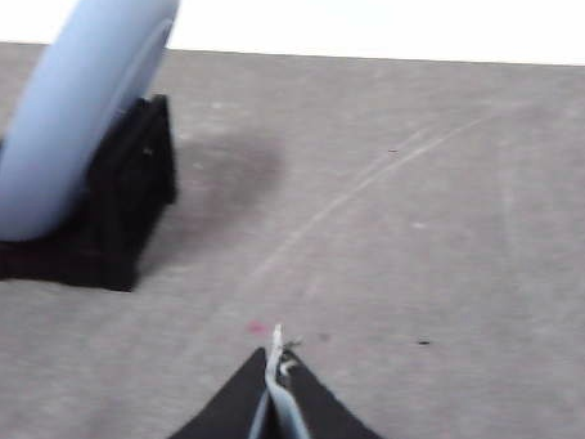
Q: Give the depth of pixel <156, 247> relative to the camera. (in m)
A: 0.371m
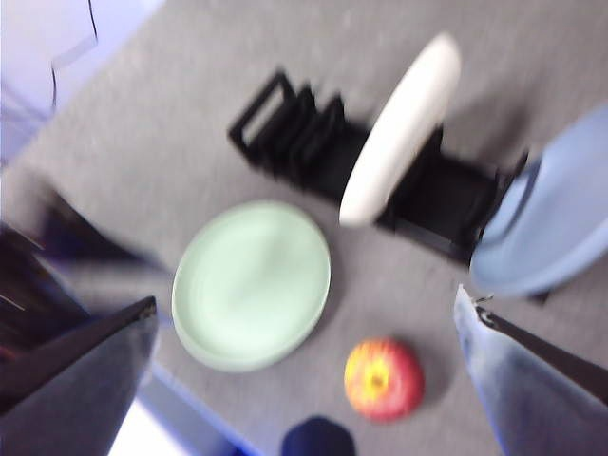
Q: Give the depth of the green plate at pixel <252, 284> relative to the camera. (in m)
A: 0.518m
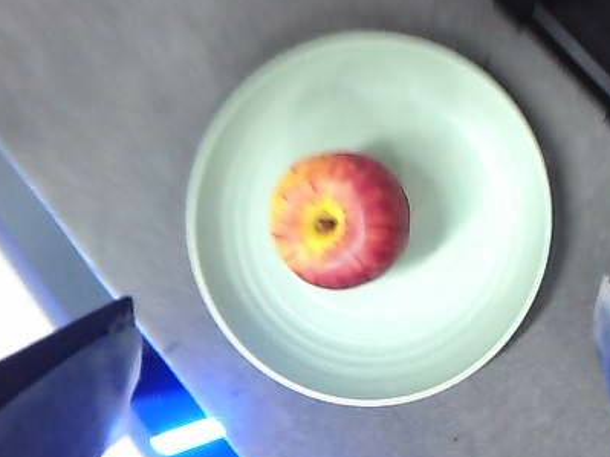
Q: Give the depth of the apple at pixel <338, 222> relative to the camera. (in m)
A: 0.333m
